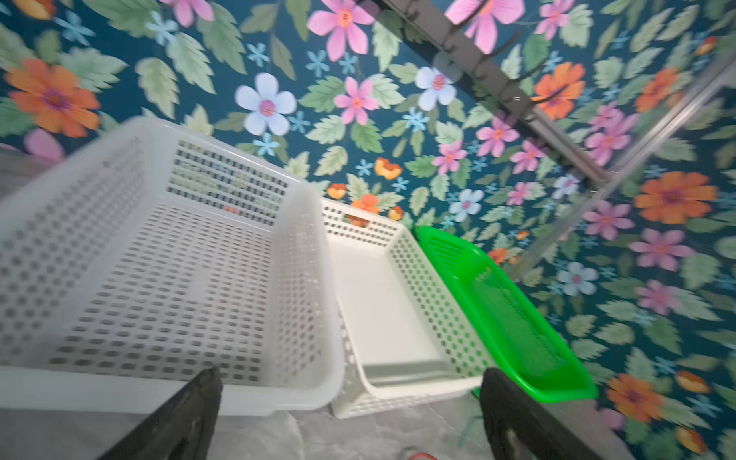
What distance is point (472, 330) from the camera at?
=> 18.1in
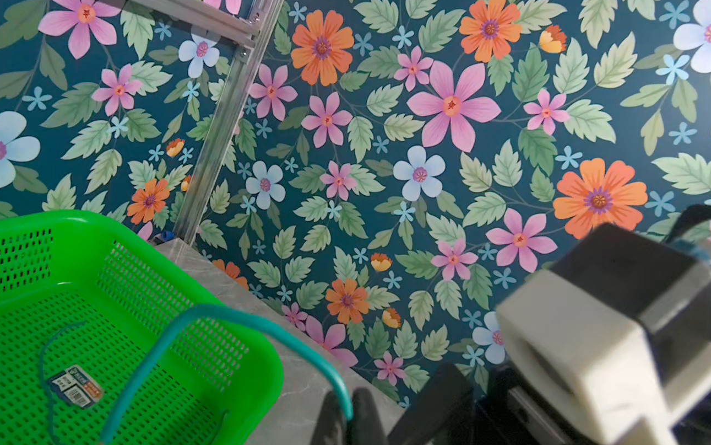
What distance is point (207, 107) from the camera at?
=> 26.6in
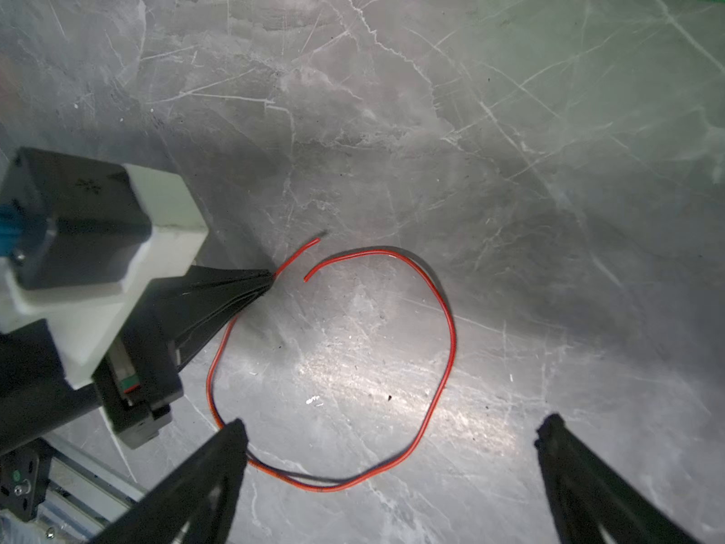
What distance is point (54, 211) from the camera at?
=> 3.6in
